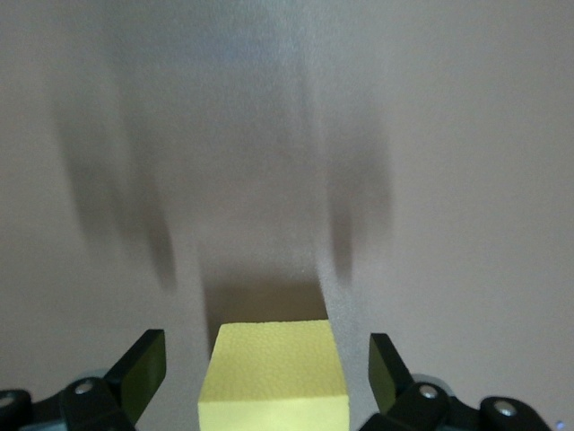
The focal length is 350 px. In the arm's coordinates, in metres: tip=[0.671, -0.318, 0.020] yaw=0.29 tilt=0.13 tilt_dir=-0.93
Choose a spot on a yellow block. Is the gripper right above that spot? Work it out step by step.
Yellow block: pixel (275, 379)
Going straight down, the gripper lands at: (267, 350)
Offset right in the image: about 0.004 m
Offset up in the image: about -0.001 m
Image right, in the arm's axes = (cos(yaw), sin(yaw)) = (cos(0.29), sin(0.29)) = (0.958, 0.286)
Image up, in the arm's axes = (-sin(yaw), cos(yaw)) = (-0.286, 0.958)
Move = offset right * image right + offset up * image up = 0.004 * (0.958, 0.286) + (-0.001) * (-0.286, 0.958) = (0.004, 0.000) m
New position = tip + move = (0.671, -0.318) + (0.004, 0.000) = (0.675, -0.318) m
Distance to move = sqrt(0.004^2 + 0.000^2) = 0.004 m
Lined up (within 0.02 m)? 0.004 < 0.02, so yes
